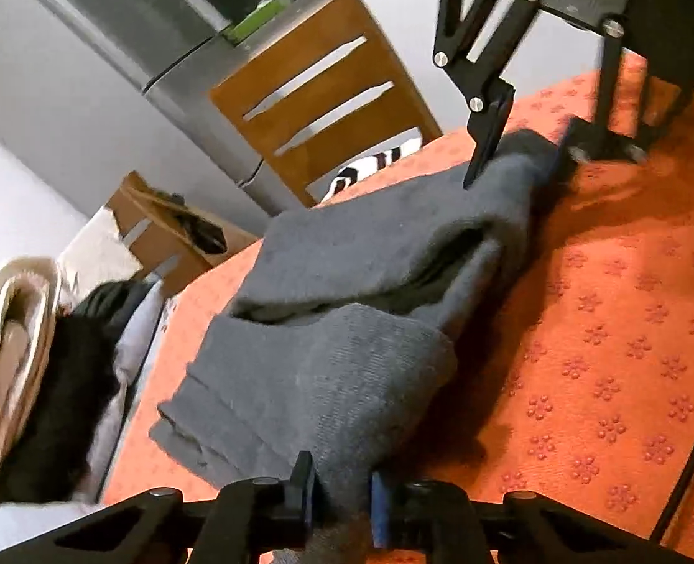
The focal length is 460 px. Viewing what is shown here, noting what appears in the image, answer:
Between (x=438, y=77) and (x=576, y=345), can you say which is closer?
(x=576, y=345)

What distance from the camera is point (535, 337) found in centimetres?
19.6

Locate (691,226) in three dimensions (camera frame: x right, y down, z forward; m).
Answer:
(0.161, -0.033, 0.175)

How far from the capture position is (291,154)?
3.469 ft

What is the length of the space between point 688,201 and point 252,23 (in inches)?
62.62

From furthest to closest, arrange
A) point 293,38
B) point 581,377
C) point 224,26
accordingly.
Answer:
point 224,26
point 293,38
point 581,377

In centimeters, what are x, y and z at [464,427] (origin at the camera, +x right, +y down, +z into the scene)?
(5.1, 6.1, 18.8)

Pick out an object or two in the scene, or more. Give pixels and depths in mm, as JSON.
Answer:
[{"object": "orange flower-patterned tablecloth", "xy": [660, 352], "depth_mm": 152}]

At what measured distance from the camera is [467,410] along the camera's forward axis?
0.19 m

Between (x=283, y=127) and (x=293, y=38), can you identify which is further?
(x=283, y=127)

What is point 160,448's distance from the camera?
1.105 ft

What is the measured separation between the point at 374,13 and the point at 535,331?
1.50 m

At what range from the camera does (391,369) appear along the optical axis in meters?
0.15

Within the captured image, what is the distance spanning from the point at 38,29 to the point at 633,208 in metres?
1.32

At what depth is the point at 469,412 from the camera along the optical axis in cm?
19.2

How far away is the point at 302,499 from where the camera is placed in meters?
0.10

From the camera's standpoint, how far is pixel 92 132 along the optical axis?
110.6 cm

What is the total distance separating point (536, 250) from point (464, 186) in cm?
5.0
